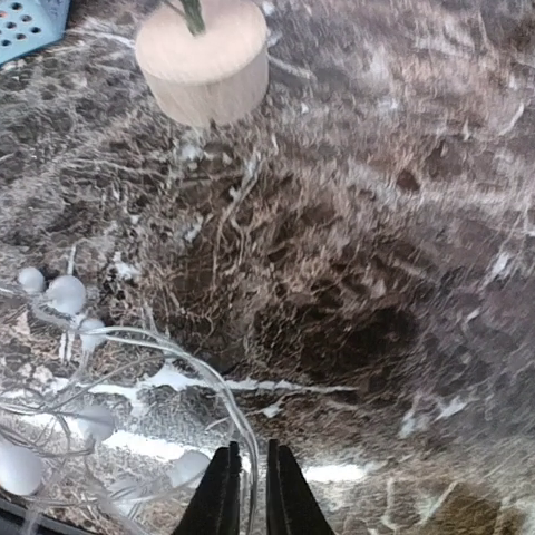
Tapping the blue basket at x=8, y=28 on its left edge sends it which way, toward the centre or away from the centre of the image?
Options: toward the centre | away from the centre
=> toward the centre
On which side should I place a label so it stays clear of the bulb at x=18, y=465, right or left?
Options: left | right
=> right
